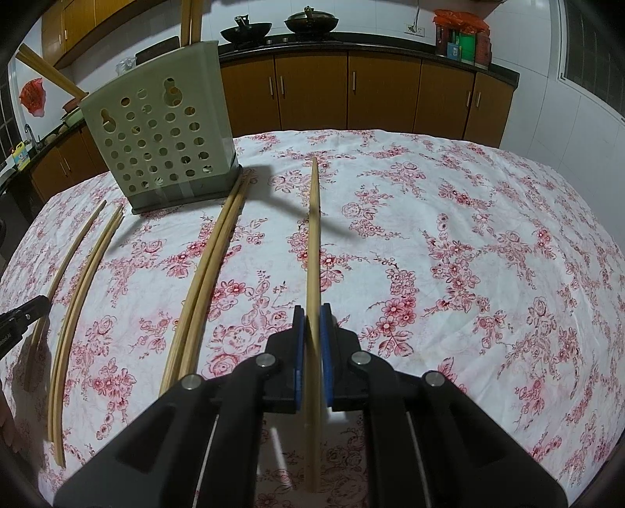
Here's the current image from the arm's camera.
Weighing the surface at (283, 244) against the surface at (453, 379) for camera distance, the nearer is the surface at (453, 379).
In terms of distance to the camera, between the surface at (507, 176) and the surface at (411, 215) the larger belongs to the surface at (507, 176).
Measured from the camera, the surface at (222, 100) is 17.1 centimetres away.
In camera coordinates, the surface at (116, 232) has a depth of 19.7 centimetres.
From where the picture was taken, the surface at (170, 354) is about 11.5 centimetres away.
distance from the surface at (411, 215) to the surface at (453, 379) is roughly 13.5 centimetres
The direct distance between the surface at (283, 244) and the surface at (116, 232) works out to 19.4 centimetres.
